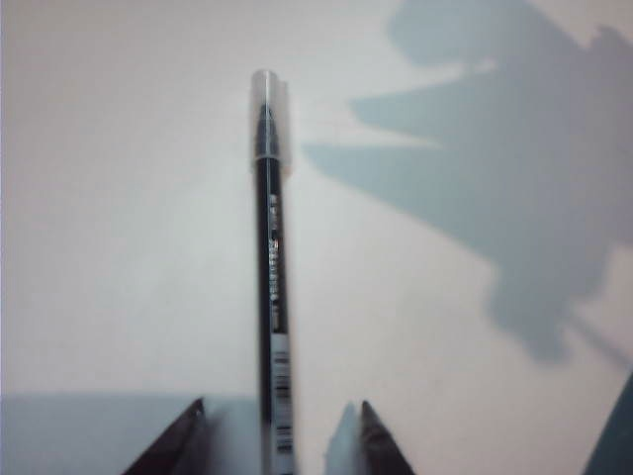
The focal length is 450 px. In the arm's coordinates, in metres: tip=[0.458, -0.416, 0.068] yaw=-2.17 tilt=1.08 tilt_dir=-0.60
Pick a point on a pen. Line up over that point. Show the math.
Pen: pixel (278, 452)
Going straight down, the gripper lands at: (284, 428)
Error right in the image ≈ -0.001 m
Error up in the image ≈ -0.004 m
Image right, in the arm's axes = (cos(yaw), sin(yaw)) = (cos(-2.17), sin(-2.17)) = (-0.564, -0.826)
Image up, in the arm's axes = (-sin(yaw), cos(yaw)) = (0.826, -0.564)
Move = error right × image right + error up × image up = -0.001 × (-0.564, -0.826) + (-0.004) × (0.826, -0.564) = (-0.003, 0.003) m
Target = tip + move = (0.458, -0.416) + (-0.003, 0.003) = (0.455, -0.413) m
Distance to move = √((-0.003)² + 0.003²) = 0.004 m
Lined up before moving (within 0.02 m)? 0.004 < 0.02, so yes
